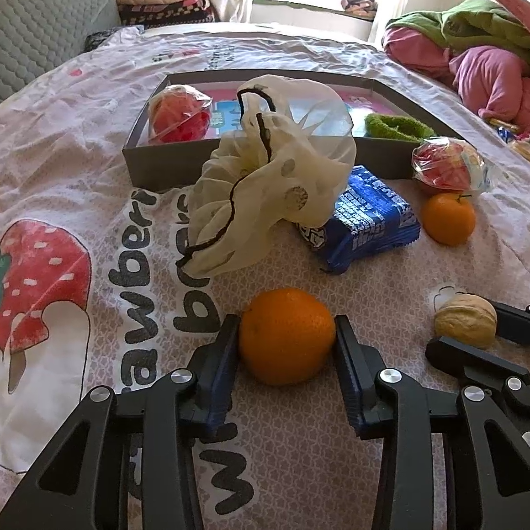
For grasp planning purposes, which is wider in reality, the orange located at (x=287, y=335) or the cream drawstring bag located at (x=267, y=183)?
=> the cream drawstring bag
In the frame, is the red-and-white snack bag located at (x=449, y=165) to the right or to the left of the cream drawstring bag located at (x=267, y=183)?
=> right
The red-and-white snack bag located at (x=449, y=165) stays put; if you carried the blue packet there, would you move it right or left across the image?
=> right
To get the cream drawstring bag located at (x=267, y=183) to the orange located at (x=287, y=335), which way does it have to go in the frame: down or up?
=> down
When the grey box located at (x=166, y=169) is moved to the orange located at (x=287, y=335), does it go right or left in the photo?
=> right
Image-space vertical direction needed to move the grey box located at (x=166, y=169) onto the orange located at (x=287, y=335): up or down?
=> down
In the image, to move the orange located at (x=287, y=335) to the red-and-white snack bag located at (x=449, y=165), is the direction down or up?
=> up
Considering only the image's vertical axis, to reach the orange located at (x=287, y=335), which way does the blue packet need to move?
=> down
